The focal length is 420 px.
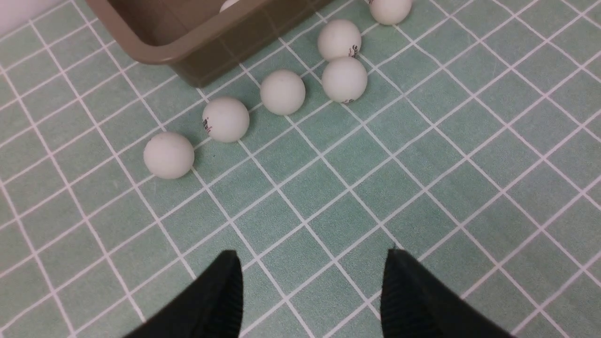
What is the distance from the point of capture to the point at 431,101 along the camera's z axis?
384mm

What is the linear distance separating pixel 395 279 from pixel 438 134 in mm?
292

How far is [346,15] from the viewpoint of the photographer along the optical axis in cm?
42.9

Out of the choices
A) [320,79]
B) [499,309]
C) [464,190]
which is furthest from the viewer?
[320,79]

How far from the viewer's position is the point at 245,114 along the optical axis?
36.4 centimetres

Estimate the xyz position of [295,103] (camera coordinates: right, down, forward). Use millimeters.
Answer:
(-6, -62, 370)

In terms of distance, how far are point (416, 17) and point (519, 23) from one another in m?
0.098

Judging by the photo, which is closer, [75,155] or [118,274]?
[118,274]

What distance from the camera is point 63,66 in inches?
16.83

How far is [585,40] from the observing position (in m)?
0.401

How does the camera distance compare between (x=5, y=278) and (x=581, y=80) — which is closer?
(x=5, y=278)

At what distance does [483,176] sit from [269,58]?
0.225m

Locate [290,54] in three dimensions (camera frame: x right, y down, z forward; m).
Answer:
(-0.012, -0.117, 0.415)

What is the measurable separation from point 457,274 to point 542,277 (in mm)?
62

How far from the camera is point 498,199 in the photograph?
0.346 metres

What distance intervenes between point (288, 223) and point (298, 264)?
0.035 meters

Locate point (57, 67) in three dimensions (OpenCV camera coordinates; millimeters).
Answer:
(-246, -108, 428)

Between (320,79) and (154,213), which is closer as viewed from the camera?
(154,213)

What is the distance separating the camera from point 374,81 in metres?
0.396

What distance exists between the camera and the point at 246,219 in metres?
0.352

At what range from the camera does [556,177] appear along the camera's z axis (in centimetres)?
35.0

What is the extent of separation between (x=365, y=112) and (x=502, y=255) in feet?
0.532

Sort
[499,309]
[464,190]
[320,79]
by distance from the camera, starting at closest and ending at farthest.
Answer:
[499,309], [464,190], [320,79]
